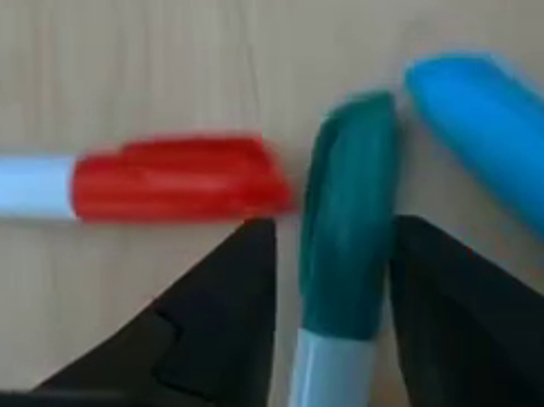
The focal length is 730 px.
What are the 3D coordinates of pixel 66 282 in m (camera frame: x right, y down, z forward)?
(-0.044, 0.017, 0.158)

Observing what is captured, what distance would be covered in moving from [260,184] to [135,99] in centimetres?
4.5

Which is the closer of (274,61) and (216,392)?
(216,392)

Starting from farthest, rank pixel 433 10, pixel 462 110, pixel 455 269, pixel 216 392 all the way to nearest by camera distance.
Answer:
pixel 433 10
pixel 462 110
pixel 455 269
pixel 216 392

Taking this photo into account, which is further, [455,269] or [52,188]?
[52,188]

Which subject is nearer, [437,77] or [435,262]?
[435,262]

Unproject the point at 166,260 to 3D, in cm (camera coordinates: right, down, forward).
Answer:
(-2.2, 1.2, 15.2)

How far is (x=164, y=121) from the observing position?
0.159m

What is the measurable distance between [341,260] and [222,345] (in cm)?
5.5

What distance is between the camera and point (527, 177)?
0.396 ft

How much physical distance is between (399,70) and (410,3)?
0.048 feet

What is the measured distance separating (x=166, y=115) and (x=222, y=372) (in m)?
0.100

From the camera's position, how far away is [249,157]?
0.133m

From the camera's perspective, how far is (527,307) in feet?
0.253

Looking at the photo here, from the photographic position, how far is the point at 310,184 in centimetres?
13.2

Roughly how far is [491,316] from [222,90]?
3.70 inches

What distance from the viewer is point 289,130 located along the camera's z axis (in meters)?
0.150

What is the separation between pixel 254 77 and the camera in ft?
0.506

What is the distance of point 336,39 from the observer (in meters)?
0.150

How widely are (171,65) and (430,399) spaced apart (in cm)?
9.6

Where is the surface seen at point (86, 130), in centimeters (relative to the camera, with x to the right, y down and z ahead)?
(-4.2, -1.7, 16.3)

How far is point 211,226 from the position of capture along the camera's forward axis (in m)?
0.150

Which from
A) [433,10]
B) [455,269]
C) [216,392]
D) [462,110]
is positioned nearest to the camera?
[216,392]
